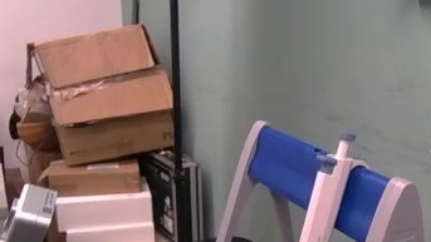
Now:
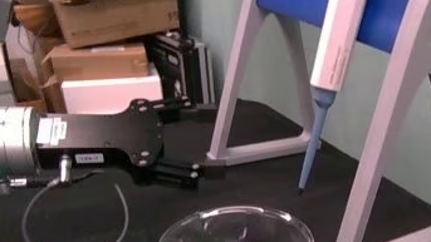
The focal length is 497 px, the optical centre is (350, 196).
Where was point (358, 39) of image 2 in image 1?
[336, 227]
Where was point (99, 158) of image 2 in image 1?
out of view
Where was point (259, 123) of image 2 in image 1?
out of view
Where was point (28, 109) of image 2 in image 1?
out of view
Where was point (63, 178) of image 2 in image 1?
out of view
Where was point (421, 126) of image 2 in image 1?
out of view
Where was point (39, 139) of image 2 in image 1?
out of view
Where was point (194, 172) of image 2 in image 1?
out of view
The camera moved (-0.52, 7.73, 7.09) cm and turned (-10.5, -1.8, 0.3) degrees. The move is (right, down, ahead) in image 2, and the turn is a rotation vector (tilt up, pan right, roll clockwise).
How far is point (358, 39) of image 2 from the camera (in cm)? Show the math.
In image 1: (336, 227)
Lens distortion: small
Corrected for the turn = (336, 227) rotated by (10.5, 1.8, -0.3) degrees = (352, 136)
Disparity in y = 136 - 39 = 97 px
Pixels from centre = 136 - 196 = -60 px
Depth = (focal length × move down - pixels from centre × move ahead) / disparity = (497 × 7.73 - (-60) × 7.09) / 97 = (3841.81 - (-425.4)) / 97 = 4267.21 / 97 = 44.0 cm
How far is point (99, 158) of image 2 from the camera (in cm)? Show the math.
In image 1: out of view, so can't triangulate
Depth by eye ≈ 41.1 cm
